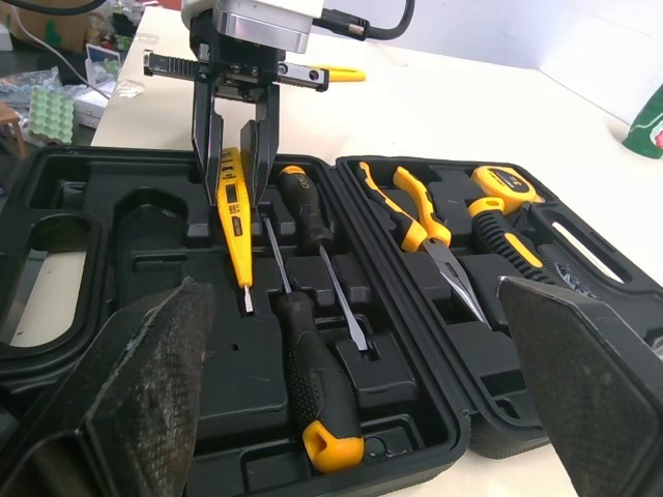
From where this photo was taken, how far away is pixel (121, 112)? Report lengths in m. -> 0.373 meters.
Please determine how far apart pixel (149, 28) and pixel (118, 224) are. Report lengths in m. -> 0.468 meters.
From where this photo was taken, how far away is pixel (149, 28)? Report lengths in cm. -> 57.2 centimeters.
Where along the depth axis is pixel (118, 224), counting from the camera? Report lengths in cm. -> 23.6 centimeters.
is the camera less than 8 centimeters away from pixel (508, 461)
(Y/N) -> N.
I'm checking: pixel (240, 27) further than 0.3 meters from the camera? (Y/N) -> N.
